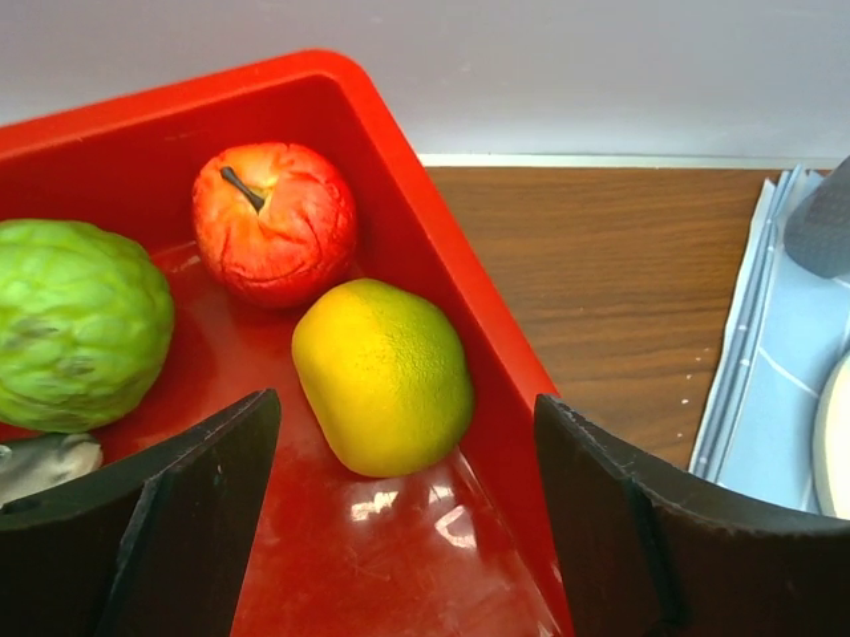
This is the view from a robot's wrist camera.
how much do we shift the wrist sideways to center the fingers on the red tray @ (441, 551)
right by 0.5in
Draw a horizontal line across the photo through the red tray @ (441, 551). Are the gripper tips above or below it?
above
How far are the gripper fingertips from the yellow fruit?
1.1in
